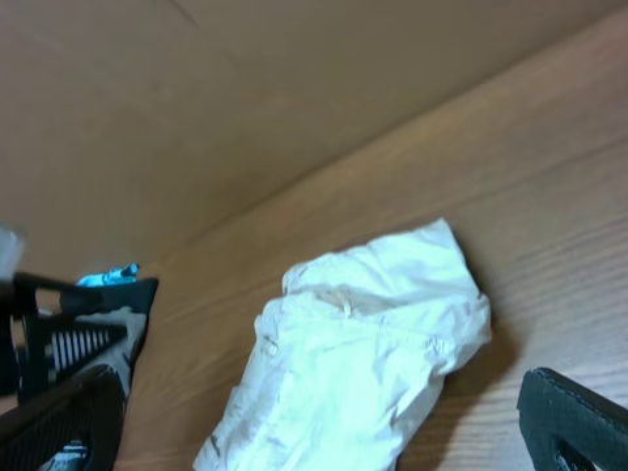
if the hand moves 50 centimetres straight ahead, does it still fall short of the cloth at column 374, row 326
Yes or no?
No.
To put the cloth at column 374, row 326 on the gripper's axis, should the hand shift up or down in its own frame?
Down.
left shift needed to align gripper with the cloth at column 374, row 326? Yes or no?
No.
